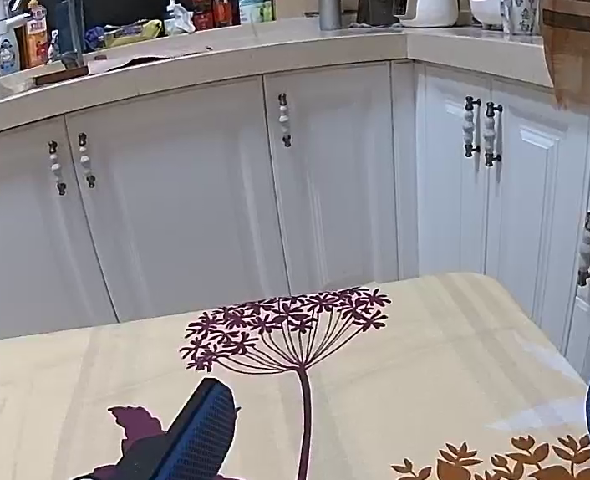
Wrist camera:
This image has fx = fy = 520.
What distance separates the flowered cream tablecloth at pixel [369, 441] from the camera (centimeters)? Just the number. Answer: 28
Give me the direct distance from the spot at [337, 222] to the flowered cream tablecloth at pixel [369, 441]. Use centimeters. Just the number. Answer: 98
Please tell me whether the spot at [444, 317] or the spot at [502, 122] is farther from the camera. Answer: spot at [502, 122]
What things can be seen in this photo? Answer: Table with flowered cover, white cabinets, countertop, bottles, dark blue object
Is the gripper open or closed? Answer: Can't tell; its jaws aren't clearly visible
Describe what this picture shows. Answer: A cream table cover with purple and orange-brown plant designs is in front of white kitchen cabinets, with a dark blue textured object at the bottom and various items on the counter behind.
